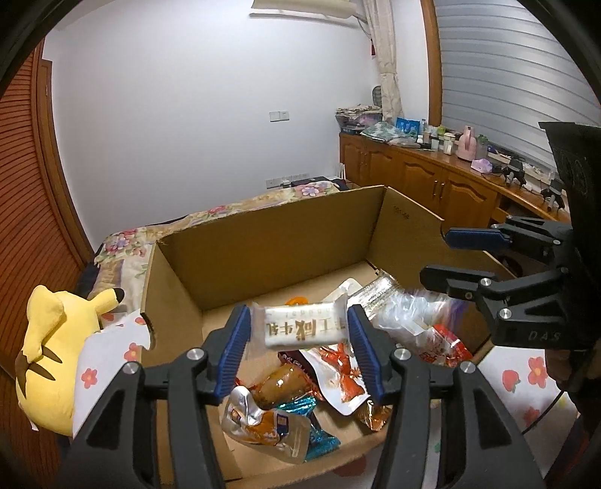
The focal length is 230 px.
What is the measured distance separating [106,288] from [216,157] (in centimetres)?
137.2

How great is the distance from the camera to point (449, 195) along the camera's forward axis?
1136 mm

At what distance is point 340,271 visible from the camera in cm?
34.3

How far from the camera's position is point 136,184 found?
1.484m

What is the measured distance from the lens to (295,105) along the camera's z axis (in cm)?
169.5

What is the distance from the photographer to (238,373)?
22.0 centimetres

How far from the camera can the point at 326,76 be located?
1628 mm

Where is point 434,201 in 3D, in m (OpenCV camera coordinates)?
(0.862, -0.305, 1.264)

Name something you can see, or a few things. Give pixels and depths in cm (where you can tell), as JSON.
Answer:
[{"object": "yellow plush toy", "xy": [49, 357]}, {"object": "floral bedsheet", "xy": [526, 372]}, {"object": "wooden cabinet", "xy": [432, 184], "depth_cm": 123.6}, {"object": "open cardboard box", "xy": [263, 248], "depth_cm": 27.7}, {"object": "white snack bar", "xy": [301, 329], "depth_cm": 10.8}]

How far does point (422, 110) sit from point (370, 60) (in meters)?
0.819

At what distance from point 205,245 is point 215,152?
1.713 metres

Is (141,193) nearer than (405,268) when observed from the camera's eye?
No

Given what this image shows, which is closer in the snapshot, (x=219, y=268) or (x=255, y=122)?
(x=219, y=268)

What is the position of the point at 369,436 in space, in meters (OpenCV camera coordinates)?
(0.064, 0.169, 0.151)

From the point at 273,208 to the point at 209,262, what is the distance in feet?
0.321

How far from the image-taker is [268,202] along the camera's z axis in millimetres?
1220

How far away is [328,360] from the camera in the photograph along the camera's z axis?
215mm

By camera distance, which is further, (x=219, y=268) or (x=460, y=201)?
(x=460, y=201)
